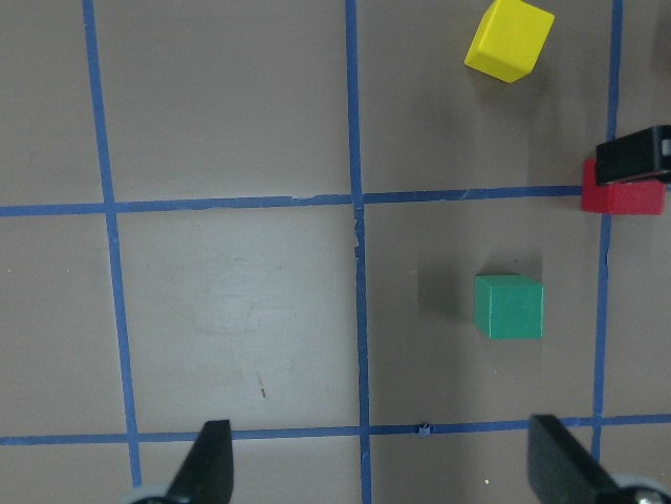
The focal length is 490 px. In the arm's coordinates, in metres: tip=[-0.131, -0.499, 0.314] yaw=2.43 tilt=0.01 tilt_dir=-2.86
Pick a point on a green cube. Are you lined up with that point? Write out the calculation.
Green cube: pixel (509, 299)
Spot straight below the gripper: (351, 278)
Error right in the picture ~ 0.138 m
Error up in the picture ~ -0.014 m
Picture right, in the arm's axes = (cos(yaw), sin(yaw)) = (cos(2.43), sin(2.43)) = (-0.757, 0.653)
Picture up, in the arm's axes = (-sin(yaw), cos(yaw)) = (-0.653, -0.757)
Move = error right * picture right + error up * picture up = 0.138 * (-0.757, 0.653) + (-0.014) * (-0.653, -0.757) = (-0.095, 0.101) m
Goal = tip + move = (-0.131, -0.499) + (-0.095, 0.101) = (-0.226, -0.398) m
Distance to move = sqrt((-0.095)**2 + 0.101**2) = 0.139 m
Lined up (within 0.02 m)? 0.139 >= 0.02, so no
